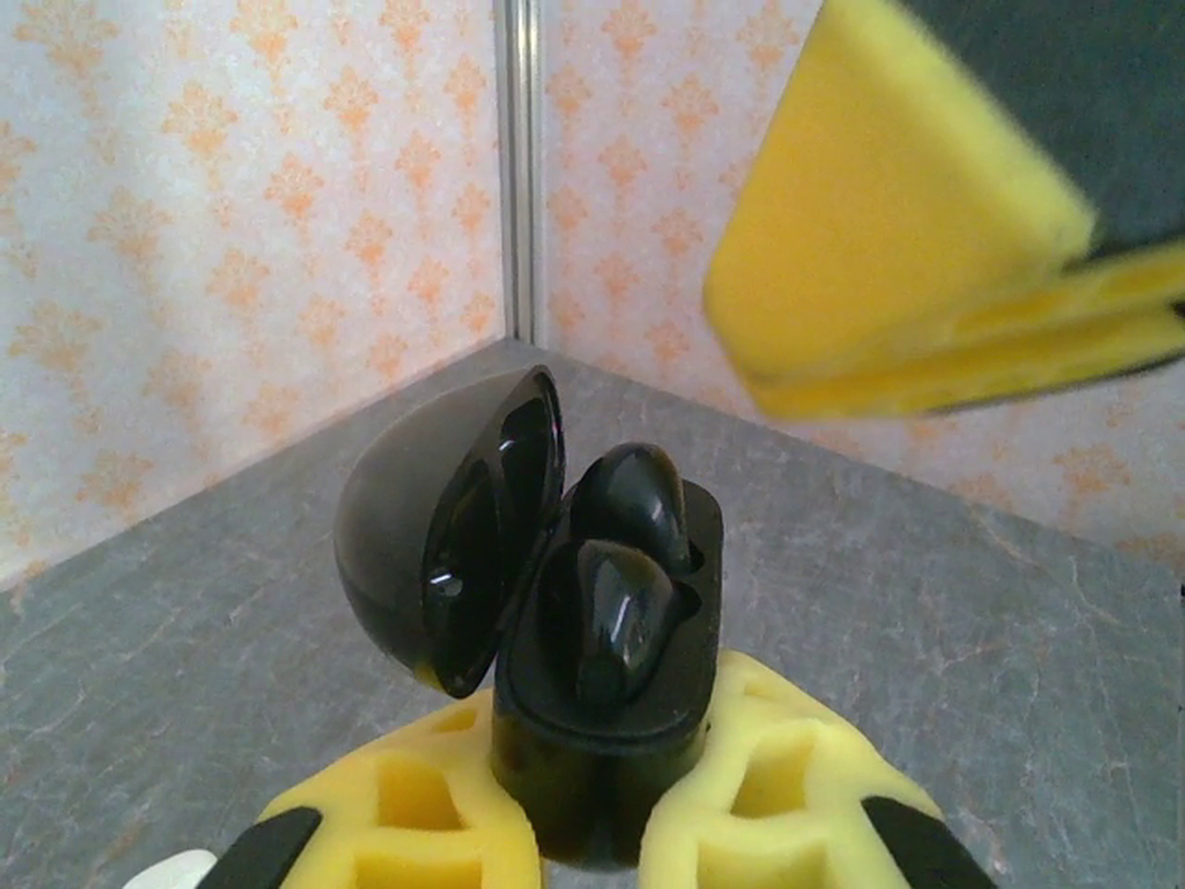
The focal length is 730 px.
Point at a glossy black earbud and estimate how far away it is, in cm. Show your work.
Position in the image: (626, 500)
Edges: (582, 479), (686, 518)
Size in the image = sqrt((686 - 582)^2 + (518 - 479)^2) = 111 px
Physical size ≈ 1.2 cm
Depth = focal length * physical size / size in the image = 730 * 1.2 / 111 = 7.9 cm
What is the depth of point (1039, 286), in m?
0.066
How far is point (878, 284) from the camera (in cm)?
7.2
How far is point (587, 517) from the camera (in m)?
0.081
